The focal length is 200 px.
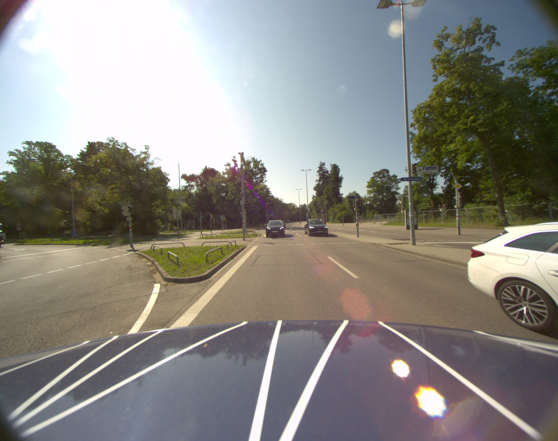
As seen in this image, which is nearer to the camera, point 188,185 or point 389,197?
point 188,185

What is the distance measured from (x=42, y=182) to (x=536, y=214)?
84.9 m

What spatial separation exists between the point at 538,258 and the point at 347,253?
720 centimetres

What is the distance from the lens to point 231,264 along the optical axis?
25.3 ft

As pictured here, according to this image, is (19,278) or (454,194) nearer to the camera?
(19,278)

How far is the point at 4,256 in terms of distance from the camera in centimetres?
1391

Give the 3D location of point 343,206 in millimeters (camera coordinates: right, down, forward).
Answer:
(21961, -5511, 68368)

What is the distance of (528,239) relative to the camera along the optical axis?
270 cm

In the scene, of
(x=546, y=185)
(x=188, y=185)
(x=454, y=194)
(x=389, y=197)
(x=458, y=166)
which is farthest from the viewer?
(x=389, y=197)

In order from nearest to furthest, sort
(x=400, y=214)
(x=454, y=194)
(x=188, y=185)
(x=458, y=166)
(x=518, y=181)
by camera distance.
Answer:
(x=518, y=181) → (x=458, y=166) → (x=454, y=194) → (x=400, y=214) → (x=188, y=185)

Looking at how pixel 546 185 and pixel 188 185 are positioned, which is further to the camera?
pixel 188 185

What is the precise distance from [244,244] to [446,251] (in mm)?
11840

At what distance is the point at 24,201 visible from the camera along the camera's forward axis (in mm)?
42042

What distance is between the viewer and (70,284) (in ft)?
19.9

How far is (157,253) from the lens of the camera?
10893mm

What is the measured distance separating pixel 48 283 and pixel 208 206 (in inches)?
2404

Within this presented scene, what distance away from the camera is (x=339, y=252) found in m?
9.95

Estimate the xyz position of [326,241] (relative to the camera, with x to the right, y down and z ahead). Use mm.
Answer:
(3468, 1431, 14688)

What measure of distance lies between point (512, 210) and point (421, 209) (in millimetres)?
13718

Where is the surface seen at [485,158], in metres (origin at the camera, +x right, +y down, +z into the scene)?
(22.56, -7.07, 21.54)

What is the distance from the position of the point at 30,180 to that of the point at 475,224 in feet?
263

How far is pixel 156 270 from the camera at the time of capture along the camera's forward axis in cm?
678

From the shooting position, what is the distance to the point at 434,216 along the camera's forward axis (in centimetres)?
3110
